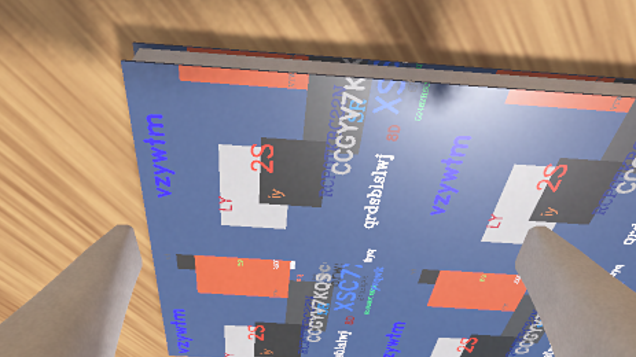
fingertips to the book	70 mm
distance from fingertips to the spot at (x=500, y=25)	91 mm
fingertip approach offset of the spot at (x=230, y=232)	52 mm
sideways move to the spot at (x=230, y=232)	34 mm to the left
